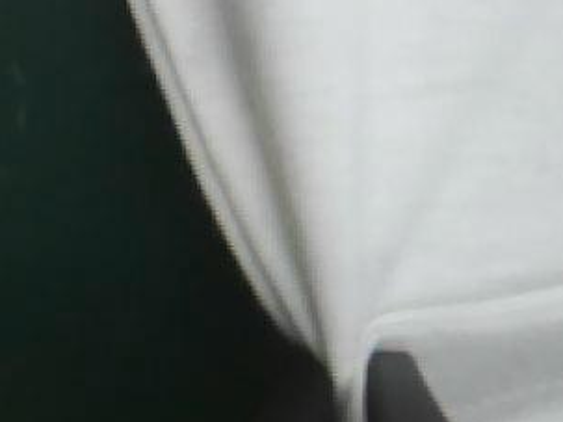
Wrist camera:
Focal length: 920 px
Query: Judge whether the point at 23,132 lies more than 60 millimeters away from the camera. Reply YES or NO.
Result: YES.
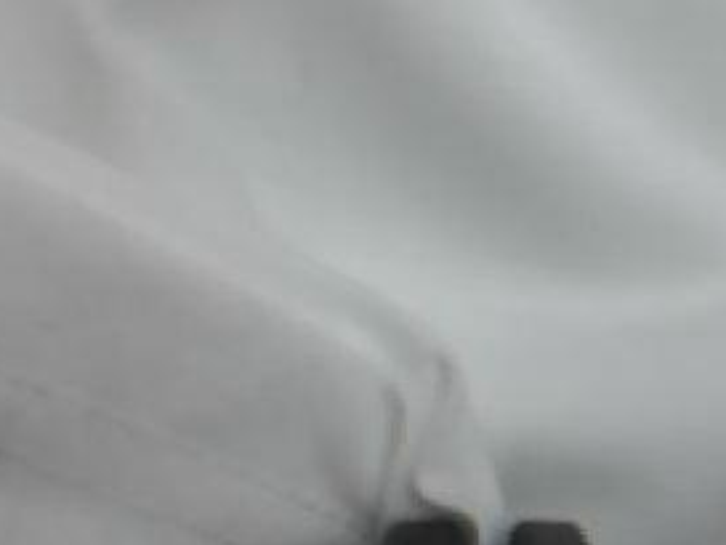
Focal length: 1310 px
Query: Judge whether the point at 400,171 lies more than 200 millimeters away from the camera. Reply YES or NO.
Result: NO.
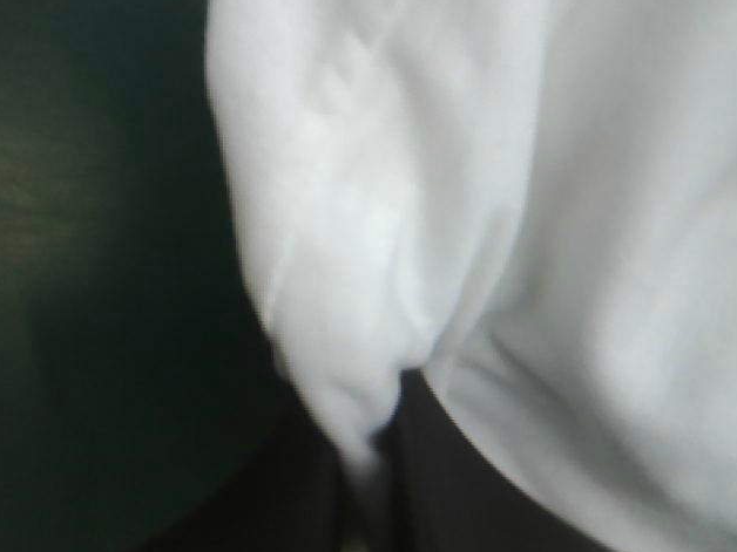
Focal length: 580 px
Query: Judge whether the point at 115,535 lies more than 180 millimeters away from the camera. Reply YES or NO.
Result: NO.
